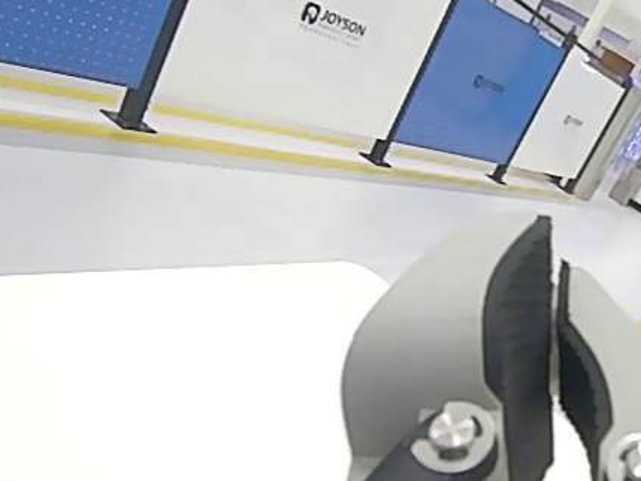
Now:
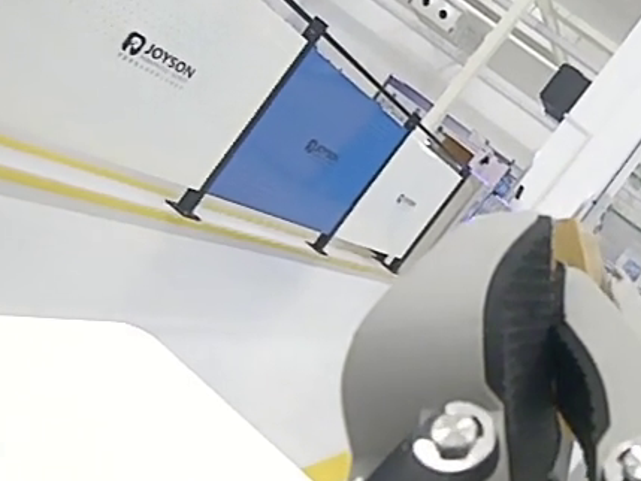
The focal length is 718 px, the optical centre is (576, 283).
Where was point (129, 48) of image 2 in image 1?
[307, 18]
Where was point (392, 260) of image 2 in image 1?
[567, 181]
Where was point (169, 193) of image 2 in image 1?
[362, 146]
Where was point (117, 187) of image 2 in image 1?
[318, 147]
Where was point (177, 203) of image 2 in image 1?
[369, 154]
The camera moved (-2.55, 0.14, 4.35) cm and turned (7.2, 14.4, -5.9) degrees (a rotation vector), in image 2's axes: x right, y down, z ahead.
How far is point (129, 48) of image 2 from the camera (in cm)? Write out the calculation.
In image 1: (307, 18)
Lens distortion: too large to triangulate
Depth: about 288.4 cm
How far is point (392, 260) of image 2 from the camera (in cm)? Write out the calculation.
In image 1: (567, 181)
Lens distortion: small
Without the rotation = (567, 181) rotated by (-7.2, -14.4, 5.9) degrees = (389, 260)
Disparity in x = 389 - 392 = -3 px, too small to triangulate
Depth: about 627.1 cm
